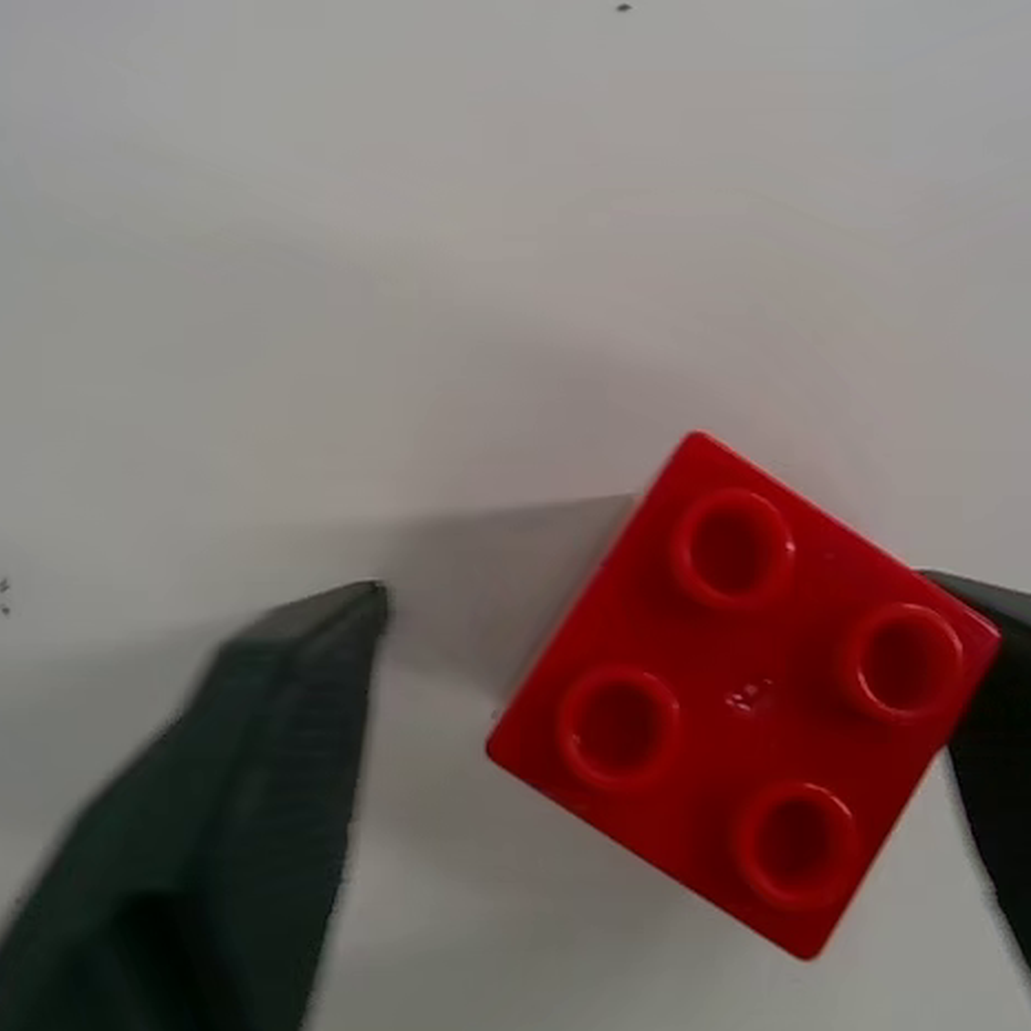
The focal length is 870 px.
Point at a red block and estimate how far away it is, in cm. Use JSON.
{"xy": [748, 689], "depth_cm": 8.4}
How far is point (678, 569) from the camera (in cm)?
8.2
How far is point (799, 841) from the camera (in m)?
0.085
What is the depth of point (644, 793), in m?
0.081
